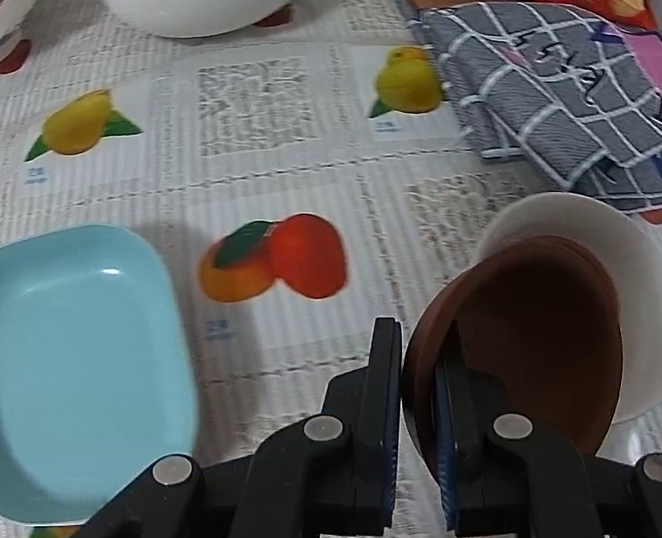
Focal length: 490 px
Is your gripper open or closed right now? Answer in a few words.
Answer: Closed around a rim
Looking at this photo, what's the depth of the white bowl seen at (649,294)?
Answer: I'd say 21.9 cm.
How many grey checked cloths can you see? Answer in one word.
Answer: One
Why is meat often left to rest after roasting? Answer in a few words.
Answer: To keep it juicy
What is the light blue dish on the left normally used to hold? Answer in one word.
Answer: Food
